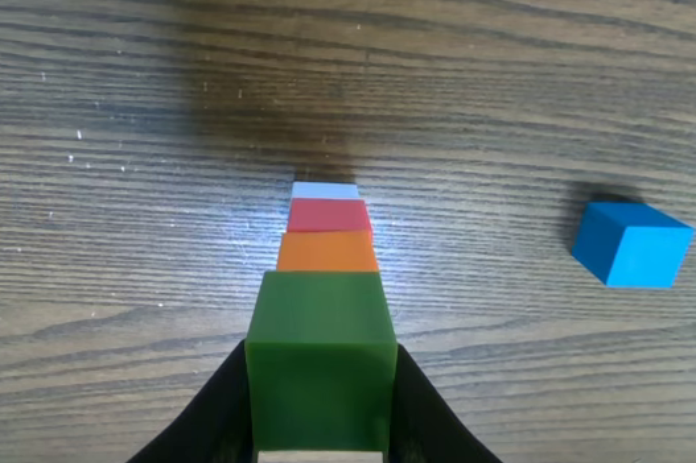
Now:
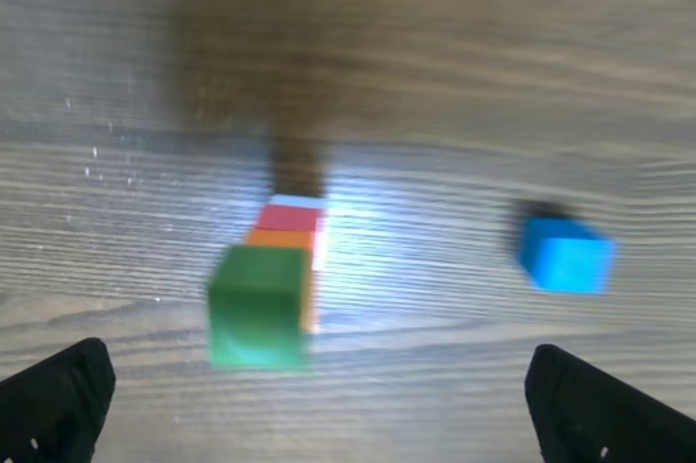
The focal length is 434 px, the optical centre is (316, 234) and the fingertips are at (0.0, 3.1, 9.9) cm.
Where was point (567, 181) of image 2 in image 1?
[634, 159]
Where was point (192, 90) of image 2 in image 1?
[195, 58]
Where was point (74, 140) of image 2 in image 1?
[53, 121]
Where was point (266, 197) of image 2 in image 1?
[285, 184]
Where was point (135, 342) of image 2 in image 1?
[136, 353]
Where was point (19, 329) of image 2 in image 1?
out of view
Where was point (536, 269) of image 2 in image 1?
[595, 261]
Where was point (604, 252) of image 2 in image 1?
[681, 240]
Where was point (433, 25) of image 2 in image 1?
out of view
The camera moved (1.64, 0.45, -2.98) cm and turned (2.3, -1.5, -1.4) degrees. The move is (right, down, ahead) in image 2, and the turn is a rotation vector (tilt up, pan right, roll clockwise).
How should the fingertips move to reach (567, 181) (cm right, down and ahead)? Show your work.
Match in image 1: (634, 159)
Lens distortion: small
Without the rotation = (634, 159) rotated by (-2.3, 1.5, 1.4) degrees = (651, 184)
Parallax in x = 651 - 567 = 84 px
Pixels from centre = 651 - 316 = 335 px
Depth = (focal length * move right - pixels from centre * move ahead) / parallax = (434 * 1.64 - 335 * (-2.98)) / 84 = (711.76 - (-998.3)) / 84 = 1710.06 / 84 = 20.4 cm
Right of the camera = (x - centre x) * depth / focal length = (567 - 316) * 20.4 / 434 = 11.8 cm
Down from the camera = (y - centre y) * depth / focal length = (181 - 234) * 20.4 / 434 = -2.5 cm
From the fingertips = (right, down, depth) - fingertips = (11.8, -2.5, 20.4) - (0.0, 3.1, 9.9) = (11.8, -5.6, 10.5) cm
Between the fingers? no
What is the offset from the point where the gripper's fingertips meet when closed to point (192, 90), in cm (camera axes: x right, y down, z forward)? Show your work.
Match in image 1: (195, 58)
Lens distortion: small
Without the rotation = (195, 58) rotated by (-2.3, 1.5, 1.4) degrees = (213, 76)
Parallax in x = 213 - 192 = 21 px
Pixels from centre = 213 - 316 = -103 px
Depth = (focal length * move right - pixels from centre * move ahead) / parallax = (434 * 1.64 - (-103) * (-2.98)) / 21 = (711.76 - 306.94) / 21 = 404.82 / 21 = 19.3 cm
Right of the camera = (x - centre x) * depth / focal length = (192 - 316) * 19.3 / 434 = -5.5 cm
Down from the camera = (y - centre y) * depth / focal length = (90 - 234) * 19.3 / 434 = -6.4 cm
From the fingertips = (right, down, depth) - fingertips = (-5.5, -6.4, 19.3) - (0.0, 3.1, 9.9) = (-5.5, -9.5, 9.4) cm
Between the fingers? no
